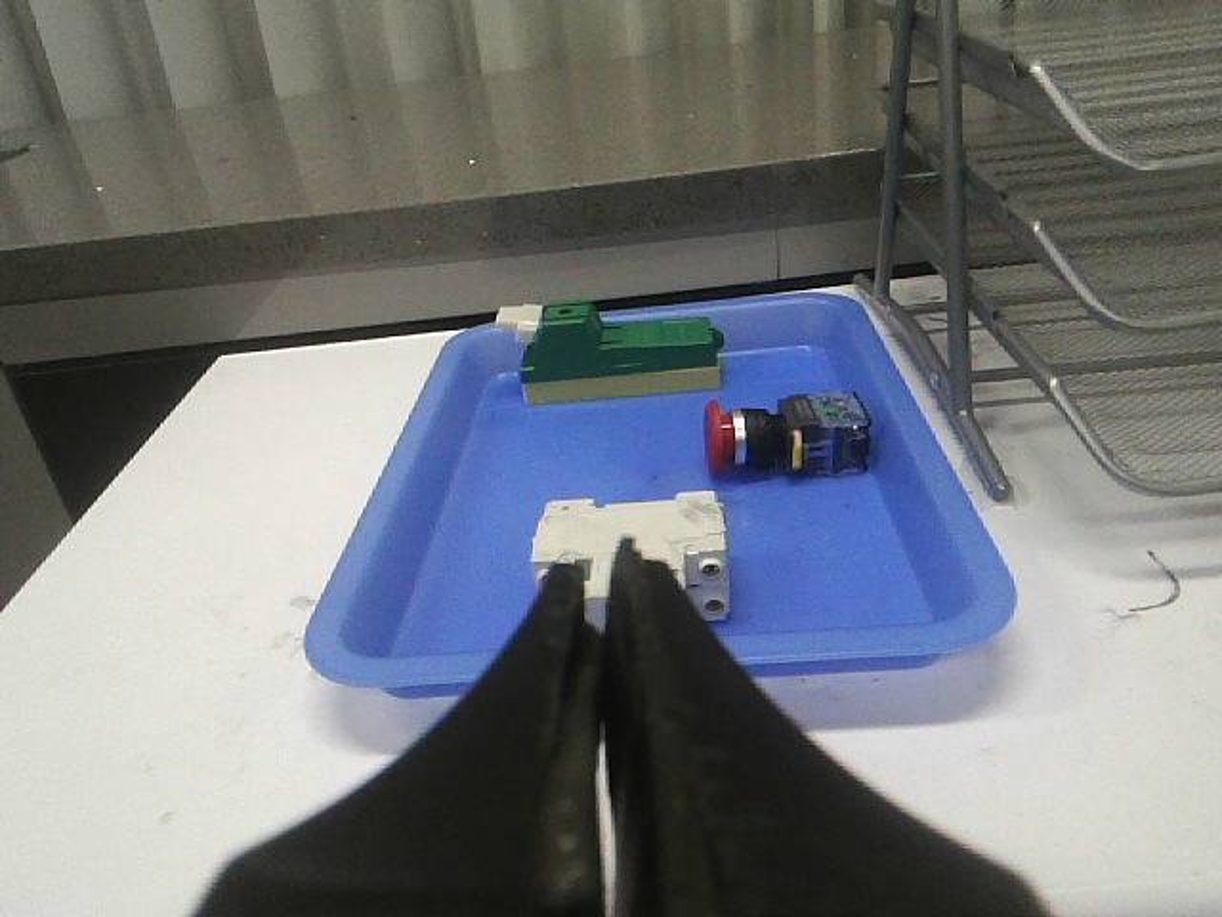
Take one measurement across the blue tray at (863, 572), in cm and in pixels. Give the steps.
Physical size ≈ 26.0 cm
Edges: (364, 509), (953, 473)
Apparent size = √((953 - 364)² + (509 - 473)²) = 590 px
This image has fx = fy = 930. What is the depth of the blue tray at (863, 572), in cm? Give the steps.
Depth = focal length × physical size / apparent size = 930 × 26.0 / 590 = 41.0 cm
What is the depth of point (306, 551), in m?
0.458
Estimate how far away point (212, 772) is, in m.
0.340
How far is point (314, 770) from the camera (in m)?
0.336
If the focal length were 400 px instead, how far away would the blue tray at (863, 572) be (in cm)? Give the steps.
Depth = focal length × physical size / apparent size = 400 × 26.0 / 590 = 17.6 cm
